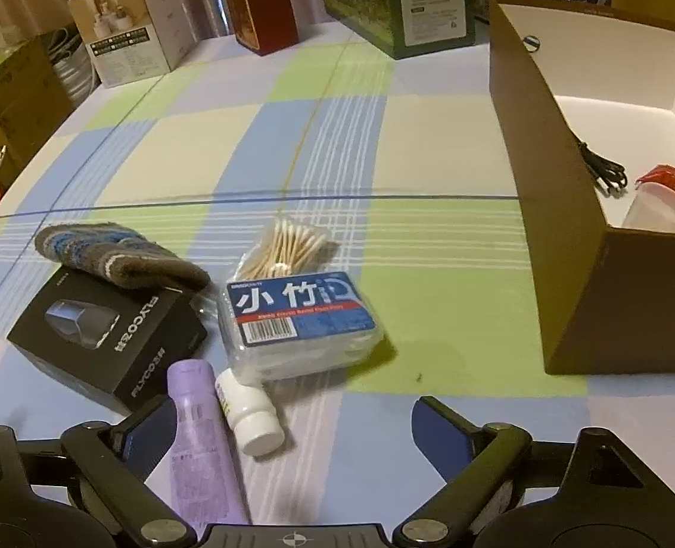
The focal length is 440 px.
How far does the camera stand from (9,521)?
45 mm

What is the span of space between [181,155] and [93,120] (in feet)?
0.809

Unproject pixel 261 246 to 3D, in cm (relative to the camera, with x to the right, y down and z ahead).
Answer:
(-5.3, -2.0, 31.4)

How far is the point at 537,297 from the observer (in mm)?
276

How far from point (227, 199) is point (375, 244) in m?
0.146

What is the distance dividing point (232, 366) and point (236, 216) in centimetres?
17.1

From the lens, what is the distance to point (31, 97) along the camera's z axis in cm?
104.3

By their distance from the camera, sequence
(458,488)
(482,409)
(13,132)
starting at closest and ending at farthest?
(458,488), (482,409), (13,132)

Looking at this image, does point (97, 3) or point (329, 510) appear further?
point (97, 3)

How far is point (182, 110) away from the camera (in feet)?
1.711

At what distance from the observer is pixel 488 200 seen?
342 mm

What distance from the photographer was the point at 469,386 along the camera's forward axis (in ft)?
0.797

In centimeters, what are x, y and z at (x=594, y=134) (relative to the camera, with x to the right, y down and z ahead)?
(26.1, -14.2, 38.1)

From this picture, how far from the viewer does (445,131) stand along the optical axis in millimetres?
410

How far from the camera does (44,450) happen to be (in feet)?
0.236

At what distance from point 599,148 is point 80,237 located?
0.455 m

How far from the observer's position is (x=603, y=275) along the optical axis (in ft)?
0.558

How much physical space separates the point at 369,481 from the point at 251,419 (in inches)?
2.76

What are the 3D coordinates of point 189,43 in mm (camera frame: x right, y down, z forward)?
(-246, -406, 671)

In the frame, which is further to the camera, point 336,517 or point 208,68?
point 208,68

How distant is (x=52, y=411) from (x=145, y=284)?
0.408 ft

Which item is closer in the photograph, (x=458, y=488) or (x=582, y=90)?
(x=458, y=488)

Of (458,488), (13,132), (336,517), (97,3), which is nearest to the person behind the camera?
(458,488)
